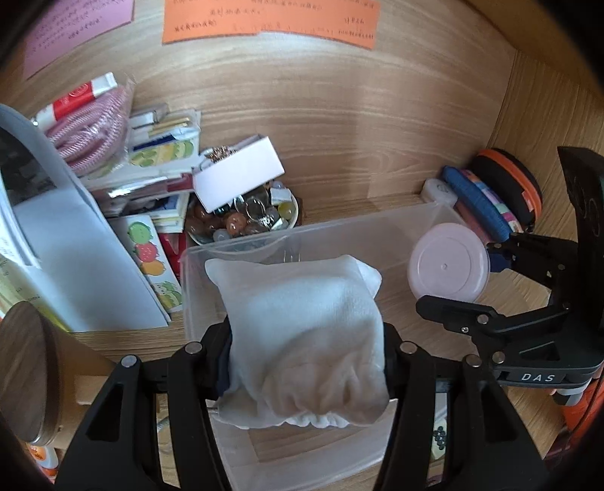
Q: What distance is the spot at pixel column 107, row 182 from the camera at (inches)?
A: 3.8in
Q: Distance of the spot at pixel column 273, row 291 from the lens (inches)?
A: 3.4in
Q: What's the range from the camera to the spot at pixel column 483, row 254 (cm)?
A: 11.5cm
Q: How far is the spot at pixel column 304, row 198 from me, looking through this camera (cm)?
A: 29.8cm
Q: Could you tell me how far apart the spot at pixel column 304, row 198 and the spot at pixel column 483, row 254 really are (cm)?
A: 22.5cm
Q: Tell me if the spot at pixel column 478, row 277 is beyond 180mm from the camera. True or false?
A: False
